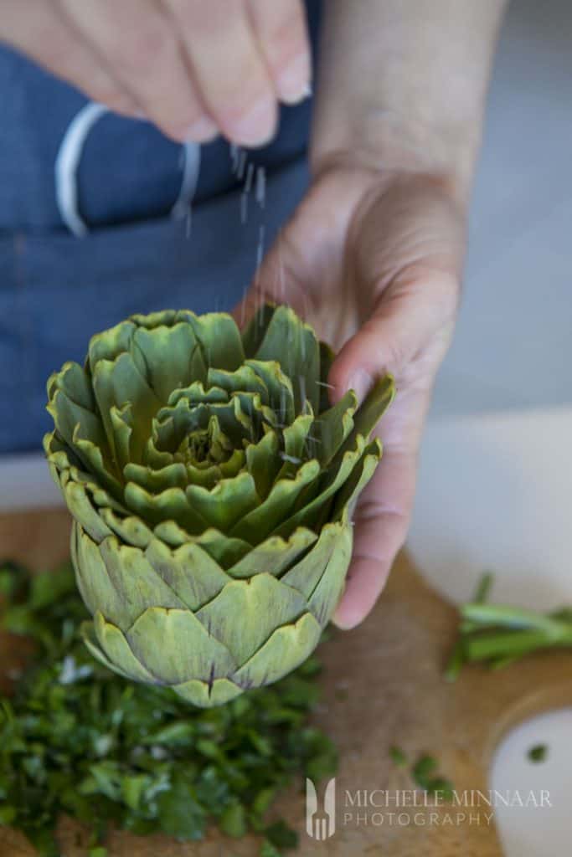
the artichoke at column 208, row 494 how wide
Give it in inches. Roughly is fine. 3
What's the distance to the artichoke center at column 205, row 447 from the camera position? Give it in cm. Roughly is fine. 43
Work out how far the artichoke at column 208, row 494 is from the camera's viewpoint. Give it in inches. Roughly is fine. 16
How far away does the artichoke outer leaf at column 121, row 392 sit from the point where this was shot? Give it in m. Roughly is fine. 0.44
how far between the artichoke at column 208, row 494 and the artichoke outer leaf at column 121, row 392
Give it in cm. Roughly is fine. 5
